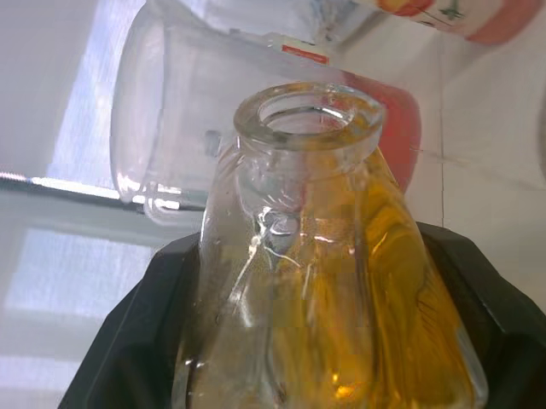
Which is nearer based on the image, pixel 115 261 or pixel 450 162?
pixel 450 162

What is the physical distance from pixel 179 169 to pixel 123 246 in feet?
1.384

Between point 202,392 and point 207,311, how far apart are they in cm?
1.4

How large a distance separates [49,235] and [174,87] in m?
0.510

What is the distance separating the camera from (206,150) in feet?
0.919

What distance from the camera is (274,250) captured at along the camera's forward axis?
0.071 m

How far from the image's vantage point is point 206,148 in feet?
0.917

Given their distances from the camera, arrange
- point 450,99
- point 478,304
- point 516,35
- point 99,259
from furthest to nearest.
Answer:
1. point 99,259
2. point 450,99
3. point 516,35
4. point 478,304

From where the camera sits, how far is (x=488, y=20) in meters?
0.207

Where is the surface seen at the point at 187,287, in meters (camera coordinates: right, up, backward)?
(-0.017, -0.018, -0.070)

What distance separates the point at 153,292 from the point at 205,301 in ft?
0.034

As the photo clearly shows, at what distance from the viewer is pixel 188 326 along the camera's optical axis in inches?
2.62

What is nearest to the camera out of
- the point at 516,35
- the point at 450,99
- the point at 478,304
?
the point at 478,304

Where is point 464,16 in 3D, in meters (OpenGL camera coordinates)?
(0.121, 0.117, -0.208)

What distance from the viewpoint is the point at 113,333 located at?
2.40 inches

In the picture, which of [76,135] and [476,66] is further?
[76,135]

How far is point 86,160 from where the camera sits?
0.642m

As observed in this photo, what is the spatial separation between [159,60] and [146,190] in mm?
110

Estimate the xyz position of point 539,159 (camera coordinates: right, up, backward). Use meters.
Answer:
(0.152, 0.024, -0.188)

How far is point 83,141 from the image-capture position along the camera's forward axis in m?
0.643

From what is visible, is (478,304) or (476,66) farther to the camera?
(476,66)

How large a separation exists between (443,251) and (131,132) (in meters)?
0.253

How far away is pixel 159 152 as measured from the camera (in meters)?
0.277
